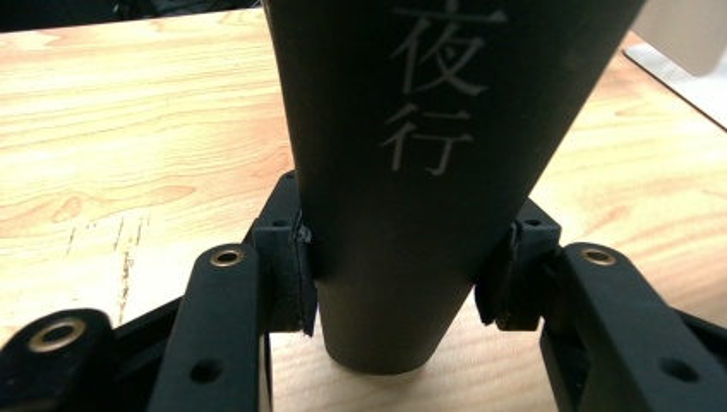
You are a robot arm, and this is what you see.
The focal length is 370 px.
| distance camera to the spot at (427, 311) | 9 cm. |
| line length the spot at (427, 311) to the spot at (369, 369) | 5 cm. |
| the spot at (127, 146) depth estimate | 20 cm. |
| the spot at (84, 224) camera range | 17 cm. |
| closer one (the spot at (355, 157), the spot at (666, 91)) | The spot at (355, 157). |
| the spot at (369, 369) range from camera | 13 cm. |
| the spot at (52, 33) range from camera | 27 cm. |
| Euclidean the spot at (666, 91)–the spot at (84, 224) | 33 cm. |
